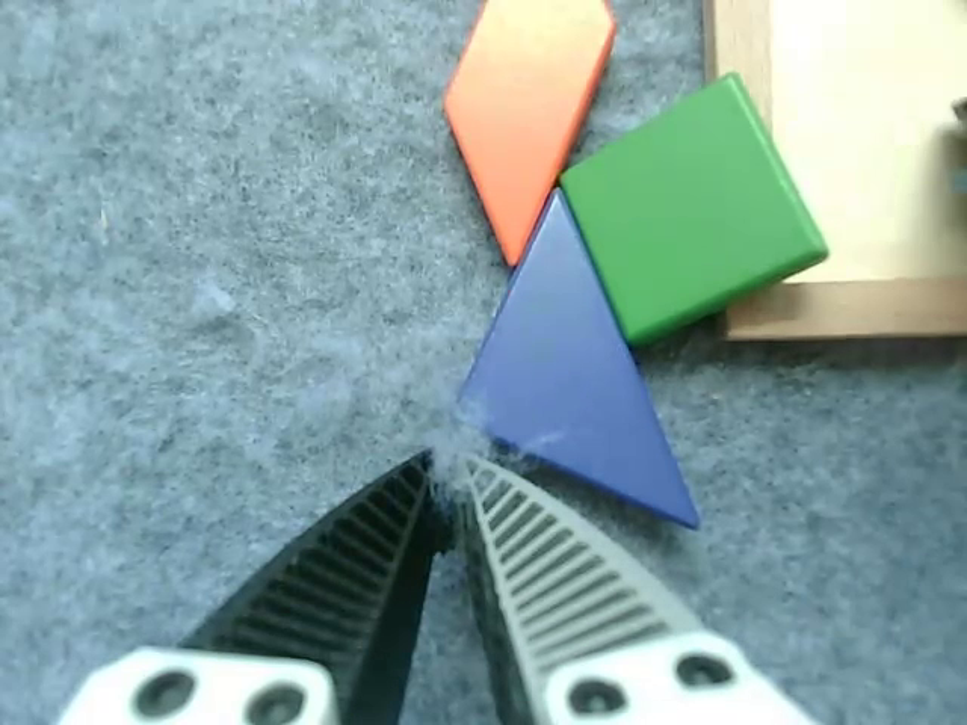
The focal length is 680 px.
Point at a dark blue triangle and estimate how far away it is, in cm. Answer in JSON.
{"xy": [582, 378], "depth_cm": 12.0}
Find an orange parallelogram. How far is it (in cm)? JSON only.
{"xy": [529, 106], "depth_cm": 12.6}
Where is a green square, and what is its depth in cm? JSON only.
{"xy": [692, 204], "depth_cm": 11.6}
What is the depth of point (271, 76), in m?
0.14
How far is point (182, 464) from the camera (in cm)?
13.6
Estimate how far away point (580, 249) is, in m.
0.12
